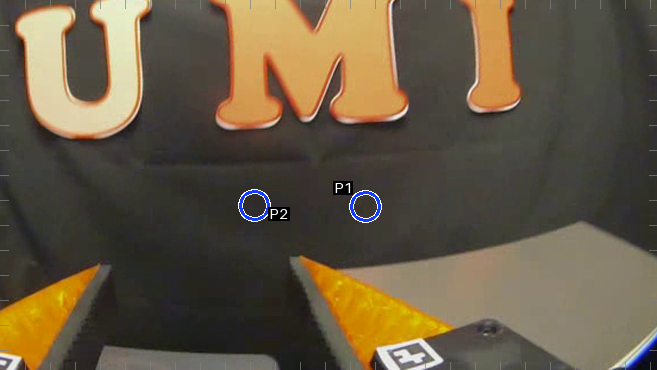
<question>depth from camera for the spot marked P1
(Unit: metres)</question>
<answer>0.777 m</answer>
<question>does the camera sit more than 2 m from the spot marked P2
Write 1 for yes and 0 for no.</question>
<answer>0</answer>
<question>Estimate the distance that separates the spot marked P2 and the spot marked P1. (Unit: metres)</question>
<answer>0.226 m</answer>
